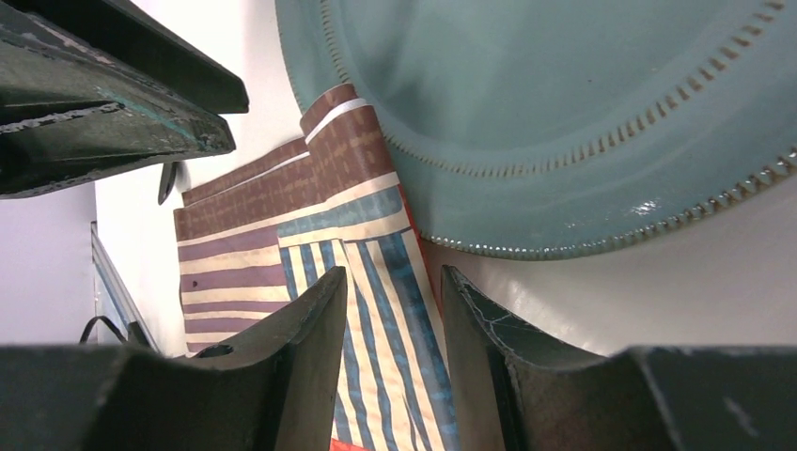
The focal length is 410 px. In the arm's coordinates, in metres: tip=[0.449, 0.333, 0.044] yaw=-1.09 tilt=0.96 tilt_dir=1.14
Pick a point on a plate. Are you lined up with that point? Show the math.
Plate: pixel (565, 114)
Spot straight below the gripper: (401, 269)
Gap right in the picture ≈ 0.050 m
Gap up in the picture ≈ 0.055 m
Picture right, in the arm's axes = (cos(yaw), sin(yaw)) = (cos(-1.09), sin(-1.09)) = (0.462, -0.887)
Picture up, in the arm's axes = (-sin(yaw), cos(yaw)) = (0.887, 0.462)
Move = gap right * picture right + gap up * picture up = 0.050 * (0.462, -0.887) + 0.055 * (0.887, 0.462) = (0.072, -0.019) m
Goal = tip + move = (0.449, 0.333) + (0.072, -0.019) = (0.521, 0.314) m
Length of the move = sqrt(0.072^2 + (-0.019)^2) = 0.074 m
Lined up (within 0.02 m)? 0.074 >= 0.02, so no
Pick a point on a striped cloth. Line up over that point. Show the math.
Striped cloth: pixel (283, 235)
Spot straight below the gripper: (401, 269)
Gap right in the picture ≈ -0.121 m
Gap up in the picture ≈ -0.008 m, ignoring height (the point only appears above the landing spot because of the viewpoint)
Picture right, in the arm's axes = (cos(yaw), sin(yaw)) = (cos(-1.09), sin(-1.09)) = (0.462, -0.887)
Picture up, in the arm's axes = (-sin(yaw), cos(yaw)) = (0.887, 0.462)
Move = gap right * picture right + gap up * picture up = -0.121 * (0.462, -0.887) + (-0.008) * (0.887, 0.462) = (-0.063, 0.104) m
Goal = tip + move = (0.449, 0.333) + (-0.063, 0.104) = (0.386, 0.437) m
Length of the move = sqrt((-0.063)^2 + 0.104^2) = 0.122 m
Already lined up (within 0.02 m)? 0.122 >= 0.02, so no
